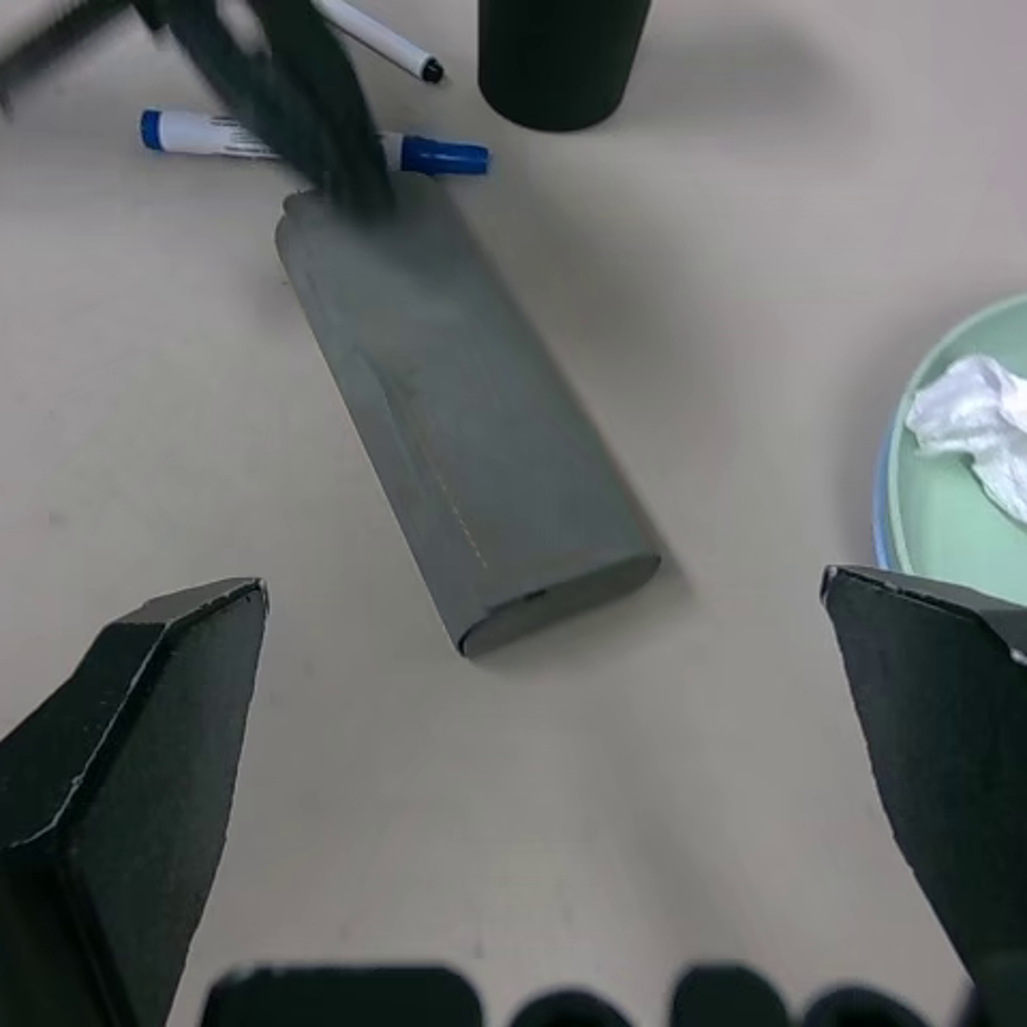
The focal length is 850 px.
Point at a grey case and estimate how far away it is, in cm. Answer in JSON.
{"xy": [518, 523], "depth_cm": 21.6}
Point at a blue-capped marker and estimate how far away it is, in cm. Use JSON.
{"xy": [167, 129], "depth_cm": 30.1}
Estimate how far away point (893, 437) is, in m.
0.226
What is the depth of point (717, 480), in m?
0.251
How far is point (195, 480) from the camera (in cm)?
24.7
